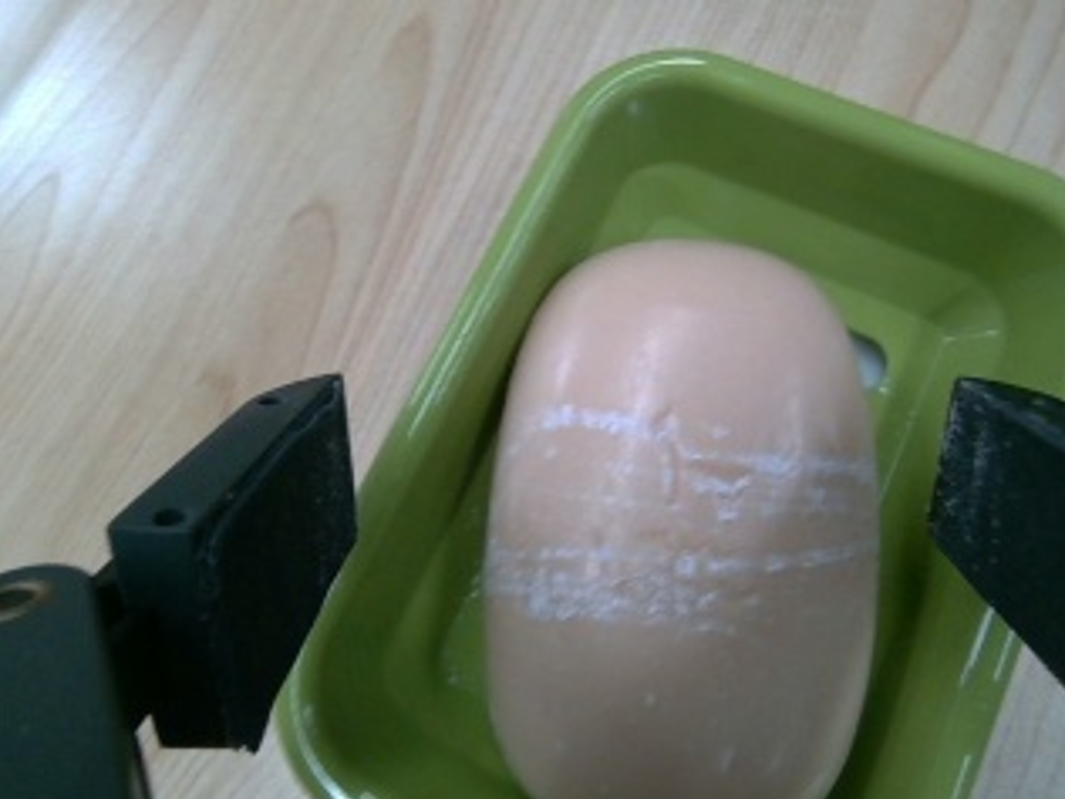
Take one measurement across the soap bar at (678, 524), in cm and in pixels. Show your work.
True size ~ 4.9 cm
Edge pixels: (490, 524), (874, 524)
Apparent size = 874 - 490 = 384 px
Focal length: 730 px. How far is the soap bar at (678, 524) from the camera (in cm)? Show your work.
Distance = focal length * true size / apparent size = 730 * 4.9 / 384 = 9.3 cm
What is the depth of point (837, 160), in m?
0.121
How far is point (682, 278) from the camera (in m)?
0.099
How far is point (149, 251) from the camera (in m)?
0.162
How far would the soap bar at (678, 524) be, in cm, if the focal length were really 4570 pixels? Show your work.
Distance = focal length * true size / apparent size = 4570 * 4.9 / 384 = 58.3 cm
